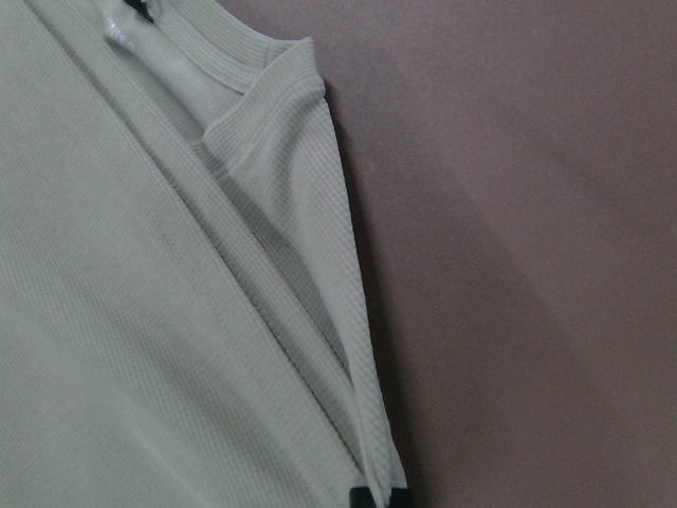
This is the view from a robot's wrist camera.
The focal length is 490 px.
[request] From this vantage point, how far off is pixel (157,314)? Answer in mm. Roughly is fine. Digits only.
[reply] 215
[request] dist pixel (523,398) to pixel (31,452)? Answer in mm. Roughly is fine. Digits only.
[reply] 224
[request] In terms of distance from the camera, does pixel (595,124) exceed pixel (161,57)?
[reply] nope
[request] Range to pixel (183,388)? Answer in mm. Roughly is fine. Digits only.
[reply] 204
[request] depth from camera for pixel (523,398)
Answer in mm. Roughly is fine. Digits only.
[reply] 184
